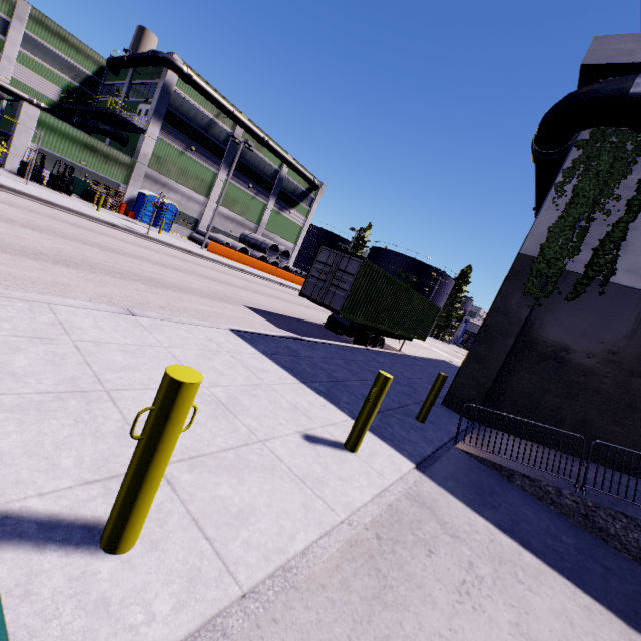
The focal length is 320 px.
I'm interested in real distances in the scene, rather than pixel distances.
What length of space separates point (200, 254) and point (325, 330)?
12914mm

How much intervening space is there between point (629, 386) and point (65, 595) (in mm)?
10856

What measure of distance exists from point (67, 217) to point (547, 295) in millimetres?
19848

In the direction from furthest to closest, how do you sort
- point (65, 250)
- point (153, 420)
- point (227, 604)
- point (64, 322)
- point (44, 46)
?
point (44, 46) → point (65, 250) → point (64, 322) → point (227, 604) → point (153, 420)

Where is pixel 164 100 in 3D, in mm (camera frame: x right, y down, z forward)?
(-14320, -20214, 29469)

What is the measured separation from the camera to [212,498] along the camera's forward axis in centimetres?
266

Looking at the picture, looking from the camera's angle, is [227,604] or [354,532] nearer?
[227,604]

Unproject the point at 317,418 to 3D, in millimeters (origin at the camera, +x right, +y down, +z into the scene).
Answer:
(-39, 1537, 5043)

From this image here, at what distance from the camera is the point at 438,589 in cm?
281

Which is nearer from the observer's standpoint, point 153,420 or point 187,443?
point 153,420

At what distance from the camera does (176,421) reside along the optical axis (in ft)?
6.08

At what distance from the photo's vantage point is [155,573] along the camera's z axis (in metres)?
1.94

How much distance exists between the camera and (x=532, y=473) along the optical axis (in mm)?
6090

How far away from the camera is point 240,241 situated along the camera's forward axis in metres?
39.5

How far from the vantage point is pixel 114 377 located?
375cm

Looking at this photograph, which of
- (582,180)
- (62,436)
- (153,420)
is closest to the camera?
(153,420)

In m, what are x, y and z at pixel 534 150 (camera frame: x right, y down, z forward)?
(6.85, -5.44, 10.27)

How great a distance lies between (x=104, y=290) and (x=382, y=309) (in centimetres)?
1079

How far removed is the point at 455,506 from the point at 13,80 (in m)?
51.7

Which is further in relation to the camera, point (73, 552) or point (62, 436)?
point (62, 436)

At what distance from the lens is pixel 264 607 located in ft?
6.75

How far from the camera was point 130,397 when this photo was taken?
351 centimetres

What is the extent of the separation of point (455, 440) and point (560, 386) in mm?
4087
